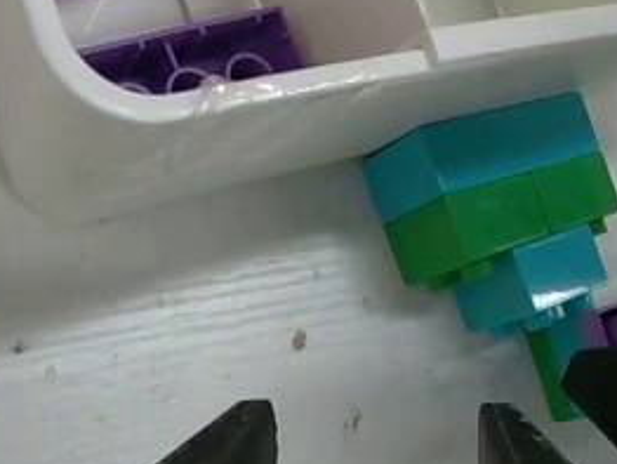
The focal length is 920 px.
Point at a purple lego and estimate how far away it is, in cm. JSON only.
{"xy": [243, 48], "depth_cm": 23.1}
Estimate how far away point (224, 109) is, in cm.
14.6
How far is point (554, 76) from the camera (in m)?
0.236
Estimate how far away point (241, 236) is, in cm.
24.3
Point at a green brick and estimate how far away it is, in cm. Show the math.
Position in the image: (443, 243)
Opposite edges: (397, 258), (541, 207)
Apparent size = √((541 − 397)² + (258 − 207)²) = 153 px
Actual size ≈ 4.3 cm
Depth = focal length × actual size ÷ apparent size = 920 × 4.3 ÷ 153 = 25.9 cm
